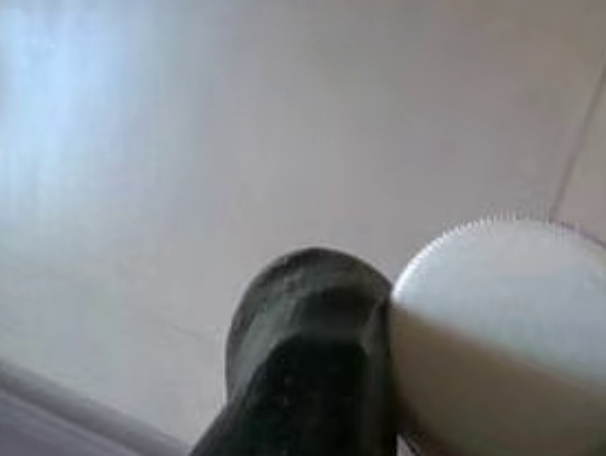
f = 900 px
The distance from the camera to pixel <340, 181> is 70.1 centimetres.
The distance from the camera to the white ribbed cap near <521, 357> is 8.2 centimetres.
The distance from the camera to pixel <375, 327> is 8.1 centimetres.
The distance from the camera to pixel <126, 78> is 78.4 centimetres.
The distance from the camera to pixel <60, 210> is 81.8 centimetres.
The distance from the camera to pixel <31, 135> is 83.2 centimetres.
